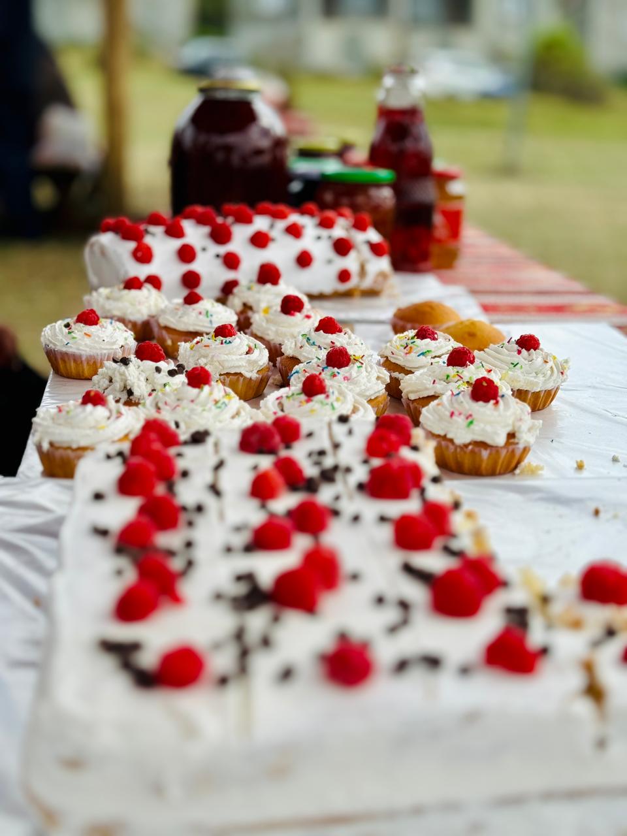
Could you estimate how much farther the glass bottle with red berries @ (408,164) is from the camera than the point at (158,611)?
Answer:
72.5 cm
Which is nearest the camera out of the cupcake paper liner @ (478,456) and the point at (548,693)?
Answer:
the point at (548,693)
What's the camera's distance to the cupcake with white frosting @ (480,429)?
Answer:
99.6 cm
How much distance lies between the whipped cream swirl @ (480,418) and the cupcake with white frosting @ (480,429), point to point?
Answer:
1.1 cm
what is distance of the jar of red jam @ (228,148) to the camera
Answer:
145.9 cm
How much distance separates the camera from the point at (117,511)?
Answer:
85.2 cm
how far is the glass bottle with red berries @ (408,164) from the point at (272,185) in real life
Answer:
14.5 cm
